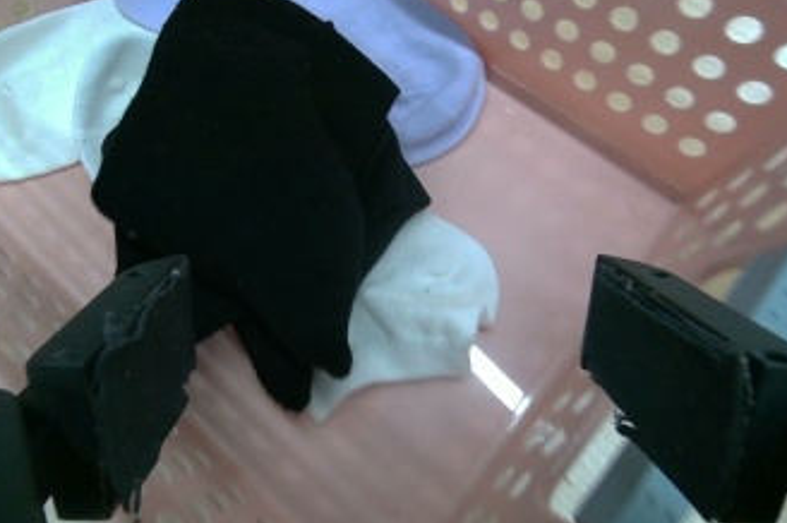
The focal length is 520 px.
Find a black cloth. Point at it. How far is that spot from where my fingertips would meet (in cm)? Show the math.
Where the fingertips would meet: pixel (383, 284), depth ≈ 11.2 cm
Black cloth: pixel (195, 193), depth ≈ 16.6 cm
Ahead = object depth - fingertip depth = 16.6 - 11.2 = 5.4 cm
Right of the fingertips ≈ -5.5 cm
Down from the fingertips ≈ -2.6 cm
Total distance = sqrt(ahead^2 + right^2 + down^2) = sqrt(5.4^2 + (-5.5)^2 + (-2.6)^2) = 8.1 cm
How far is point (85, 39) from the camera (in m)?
0.24
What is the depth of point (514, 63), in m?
0.21
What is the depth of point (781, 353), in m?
0.06
